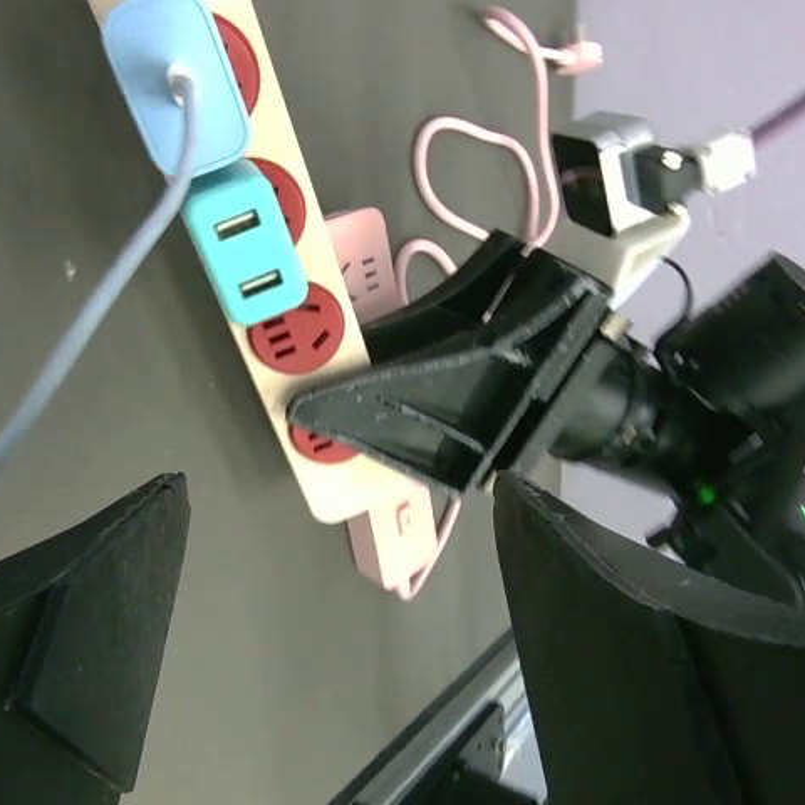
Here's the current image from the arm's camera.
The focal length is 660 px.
Q: If a cloth were dragged sideways across the view toward the left, which would be the final one it met, the socket strip or the blue plug near (180, 74)?
A: The blue plug
Q: In image pixels, stepping by dx = x of the blue plug near (180, 74) minus x of the socket strip moves you which way, left or right?
A: Left
Q: If the photo were rotated a quarter turn counterclockwise, would the teal plug near (245, 250) end up nearer the bottom or top?
A: Bottom
Q: Suppose someone pokes the teal plug near (245, 250) so it slides left in the picture; does it go away from the centre or toward the centre of the frame?
A: Away from the centre
